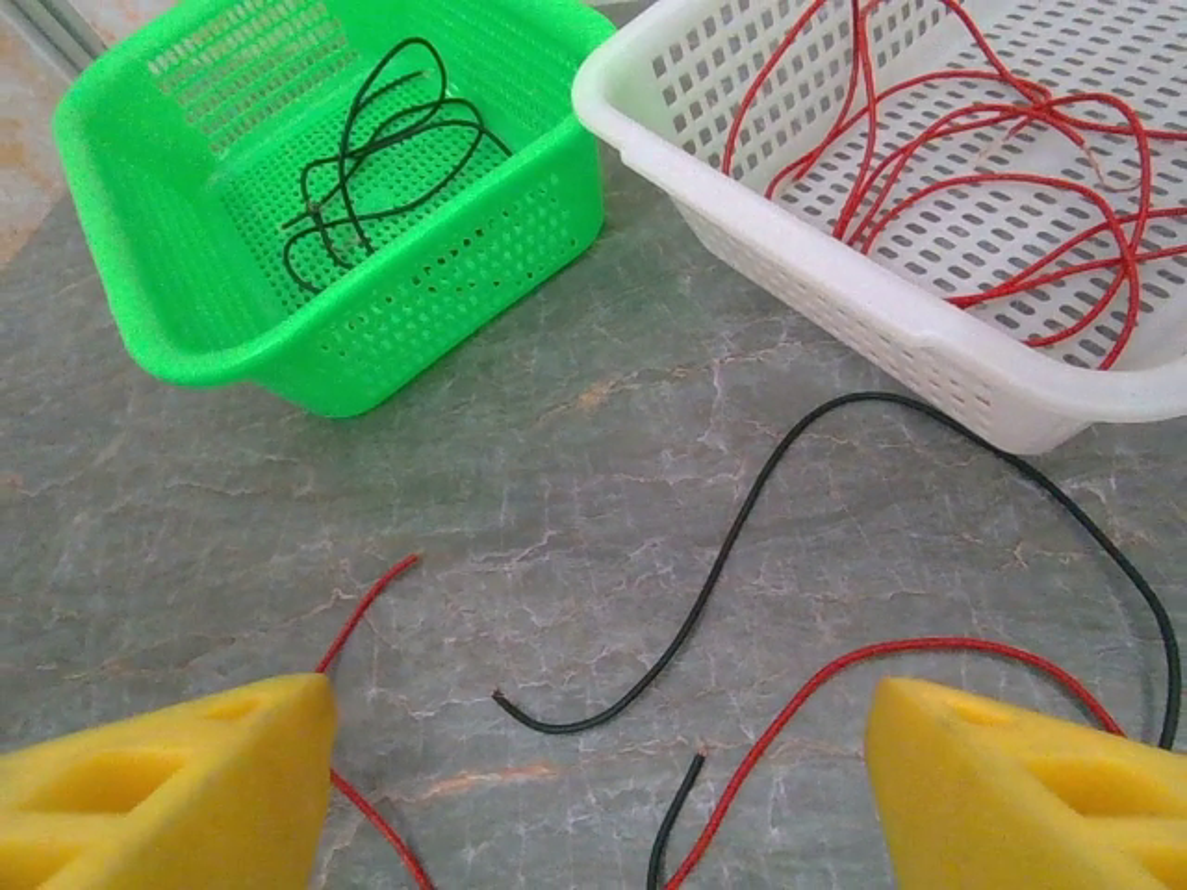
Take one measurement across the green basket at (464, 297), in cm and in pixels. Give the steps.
True size ≈ 28.6 cm
Edge pixels: (76, 209), (603, 209)
Apparent size = 603 - 76 = 527 px
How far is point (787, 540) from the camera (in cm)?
29.1
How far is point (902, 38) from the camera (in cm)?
38.4
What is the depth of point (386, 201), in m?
0.472
